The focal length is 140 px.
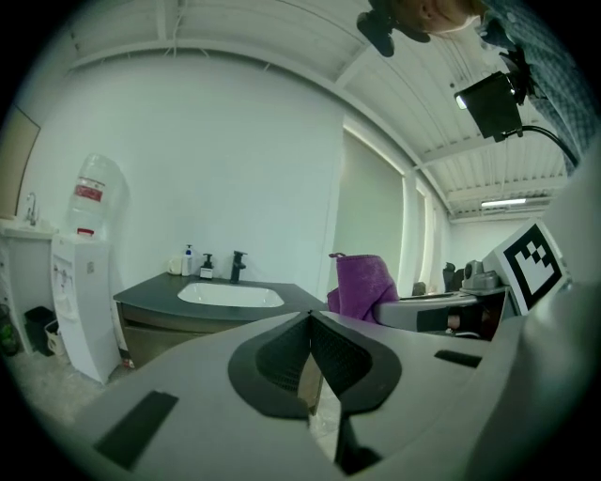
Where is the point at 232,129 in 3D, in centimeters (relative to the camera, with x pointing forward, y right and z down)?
(84.4, -54.0, -84.1)

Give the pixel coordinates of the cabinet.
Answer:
(160,329)

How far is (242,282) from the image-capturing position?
84.5 cm

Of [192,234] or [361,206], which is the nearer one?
[192,234]

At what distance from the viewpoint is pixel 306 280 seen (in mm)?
1123

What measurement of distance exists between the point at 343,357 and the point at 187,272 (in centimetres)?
97.7

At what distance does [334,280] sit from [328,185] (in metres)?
0.927

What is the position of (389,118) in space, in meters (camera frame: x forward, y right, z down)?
(1.484, 1.230, -1.753)

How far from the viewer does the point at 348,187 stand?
1.471 meters

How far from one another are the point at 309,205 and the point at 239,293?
822 mm

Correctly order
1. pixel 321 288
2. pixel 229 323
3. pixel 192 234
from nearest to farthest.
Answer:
pixel 229 323
pixel 192 234
pixel 321 288

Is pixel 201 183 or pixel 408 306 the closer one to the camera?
pixel 408 306

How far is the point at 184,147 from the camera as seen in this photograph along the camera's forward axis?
0.699 meters

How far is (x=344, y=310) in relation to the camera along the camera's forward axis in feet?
0.490

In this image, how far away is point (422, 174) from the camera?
224.2 centimetres

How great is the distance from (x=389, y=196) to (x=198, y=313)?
7.767ft

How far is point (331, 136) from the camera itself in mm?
1272

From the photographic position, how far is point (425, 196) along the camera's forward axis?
99.96 inches
